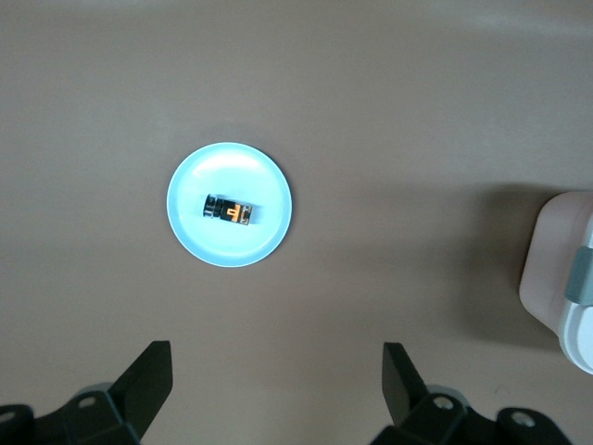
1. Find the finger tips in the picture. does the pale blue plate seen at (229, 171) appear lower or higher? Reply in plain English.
In the picture, the pale blue plate seen at (229, 171) appears higher than the finger tips.
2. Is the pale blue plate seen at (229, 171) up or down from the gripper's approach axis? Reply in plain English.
The gripper should go up.
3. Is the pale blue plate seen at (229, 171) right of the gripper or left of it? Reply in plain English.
Should be left.
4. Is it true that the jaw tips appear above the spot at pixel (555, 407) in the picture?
Yes.
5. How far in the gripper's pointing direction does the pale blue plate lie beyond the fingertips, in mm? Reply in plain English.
It's 381 mm.
